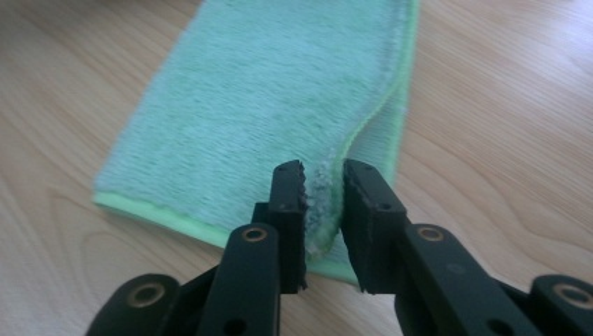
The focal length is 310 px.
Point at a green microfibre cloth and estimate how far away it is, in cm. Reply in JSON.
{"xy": [277, 88], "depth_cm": 15.9}
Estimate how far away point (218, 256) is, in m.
0.119
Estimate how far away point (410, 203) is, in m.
0.136
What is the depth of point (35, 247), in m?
0.130
